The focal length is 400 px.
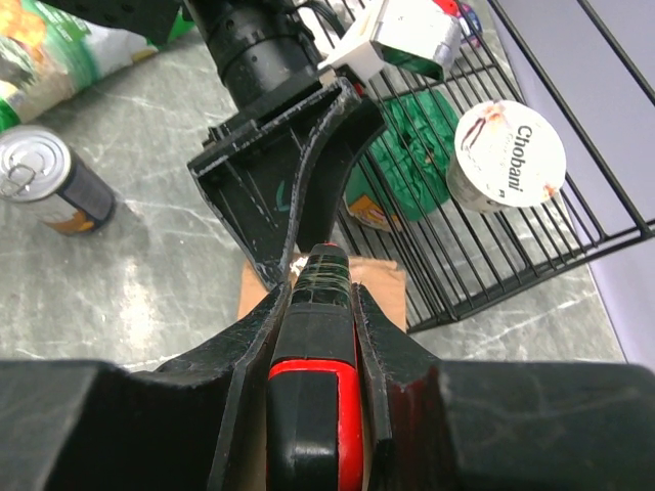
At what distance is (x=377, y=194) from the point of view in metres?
0.366

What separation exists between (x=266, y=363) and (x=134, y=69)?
55.0 cm

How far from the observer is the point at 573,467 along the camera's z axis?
0.029m

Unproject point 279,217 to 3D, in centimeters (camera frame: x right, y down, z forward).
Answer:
(-3.1, -1.5, 22.8)

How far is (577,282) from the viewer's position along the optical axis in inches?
20.35

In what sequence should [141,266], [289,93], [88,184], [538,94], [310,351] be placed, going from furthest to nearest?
[538,94], [141,266], [88,184], [289,93], [310,351]

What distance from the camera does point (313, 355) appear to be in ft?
0.306

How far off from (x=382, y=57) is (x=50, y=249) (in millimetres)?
417

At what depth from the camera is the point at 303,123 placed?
0.212 m

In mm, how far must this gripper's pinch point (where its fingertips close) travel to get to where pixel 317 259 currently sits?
14

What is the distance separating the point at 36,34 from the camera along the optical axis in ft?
1.333

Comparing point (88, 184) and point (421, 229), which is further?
point (421, 229)

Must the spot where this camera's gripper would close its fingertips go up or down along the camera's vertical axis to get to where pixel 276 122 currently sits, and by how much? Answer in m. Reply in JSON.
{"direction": "up", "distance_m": 0.081}

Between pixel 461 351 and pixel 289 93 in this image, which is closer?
pixel 289 93

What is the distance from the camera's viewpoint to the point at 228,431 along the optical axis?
2.48 inches

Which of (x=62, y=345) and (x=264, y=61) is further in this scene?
(x=62, y=345)

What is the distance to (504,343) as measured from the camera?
1.577 feet

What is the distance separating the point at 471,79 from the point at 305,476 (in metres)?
0.605

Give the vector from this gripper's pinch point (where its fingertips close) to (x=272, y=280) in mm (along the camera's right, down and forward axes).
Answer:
(-31, 4, 86)

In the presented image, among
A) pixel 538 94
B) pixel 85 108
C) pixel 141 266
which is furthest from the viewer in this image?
pixel 538 94

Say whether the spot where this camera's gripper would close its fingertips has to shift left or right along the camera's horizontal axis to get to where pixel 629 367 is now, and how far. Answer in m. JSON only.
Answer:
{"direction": "right", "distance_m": 0.031}

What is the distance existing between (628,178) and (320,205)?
0.404 m

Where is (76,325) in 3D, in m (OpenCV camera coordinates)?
(-0.273, 0.087, 0.420)

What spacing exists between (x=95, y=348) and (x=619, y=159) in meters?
0.632

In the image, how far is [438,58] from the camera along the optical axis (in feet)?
0.675

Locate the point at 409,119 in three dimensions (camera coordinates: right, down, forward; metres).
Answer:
(0.073, -0.121, 0.393)

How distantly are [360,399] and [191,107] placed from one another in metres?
0.507
